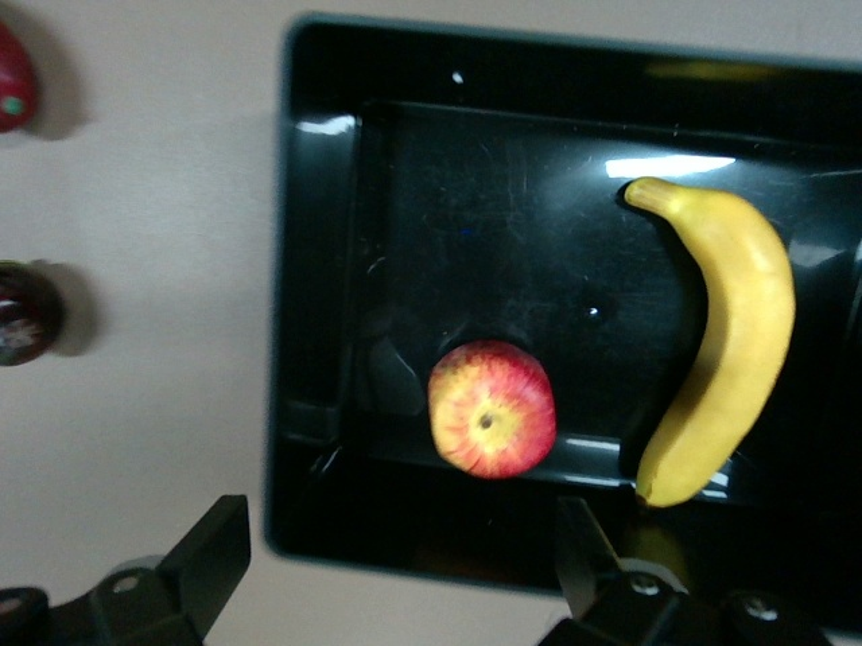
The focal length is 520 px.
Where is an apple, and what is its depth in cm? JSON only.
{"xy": [493, 407], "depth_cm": 26.2}
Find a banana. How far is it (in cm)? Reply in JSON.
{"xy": [722, 357], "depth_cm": 27.7}
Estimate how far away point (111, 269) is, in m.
0.332
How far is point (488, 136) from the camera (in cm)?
29.7
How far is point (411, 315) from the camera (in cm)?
32.2
